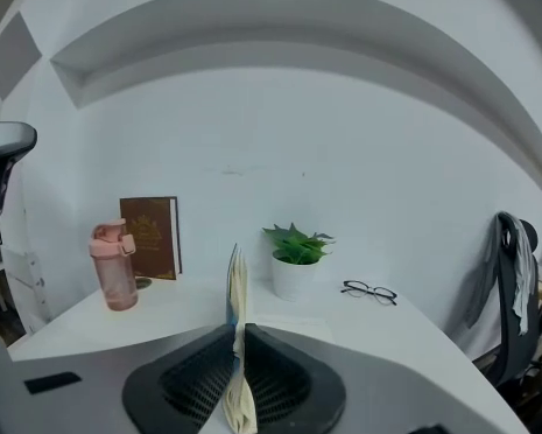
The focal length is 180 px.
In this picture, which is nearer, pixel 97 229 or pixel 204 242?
pixel 97 229

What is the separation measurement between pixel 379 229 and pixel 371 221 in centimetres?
3.7

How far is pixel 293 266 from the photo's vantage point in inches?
13.51

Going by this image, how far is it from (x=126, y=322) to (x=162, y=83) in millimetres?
588

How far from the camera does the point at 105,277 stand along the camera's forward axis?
0.225 meters

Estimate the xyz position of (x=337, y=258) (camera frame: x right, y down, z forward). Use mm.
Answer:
(181, 108, 463)

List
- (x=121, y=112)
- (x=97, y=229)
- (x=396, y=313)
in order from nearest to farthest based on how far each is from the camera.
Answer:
(x=97, y=229) → (x=396, y=313) → (x=121, y=112)

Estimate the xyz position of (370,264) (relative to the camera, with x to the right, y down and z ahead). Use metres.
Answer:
(0.286, 0.127, 0.471)

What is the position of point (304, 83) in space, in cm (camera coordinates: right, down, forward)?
(9.4, -33.5, 39.9)

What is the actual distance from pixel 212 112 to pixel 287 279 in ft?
1.413

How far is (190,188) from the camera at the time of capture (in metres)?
0.417

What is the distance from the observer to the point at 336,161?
43.0 cm

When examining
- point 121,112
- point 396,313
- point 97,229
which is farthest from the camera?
point 121,112

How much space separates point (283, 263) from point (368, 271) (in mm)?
293

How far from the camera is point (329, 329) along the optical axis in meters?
0.283

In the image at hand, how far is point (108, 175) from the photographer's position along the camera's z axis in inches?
15.38

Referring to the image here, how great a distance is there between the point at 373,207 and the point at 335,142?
7.52 inches

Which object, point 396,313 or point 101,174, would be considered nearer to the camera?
point 396,313

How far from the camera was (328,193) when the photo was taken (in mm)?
439

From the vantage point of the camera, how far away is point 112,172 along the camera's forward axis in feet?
1.281

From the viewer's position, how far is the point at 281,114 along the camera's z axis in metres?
0.407

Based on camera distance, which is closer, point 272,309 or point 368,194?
point 272,309

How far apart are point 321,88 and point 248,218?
14.97 inches
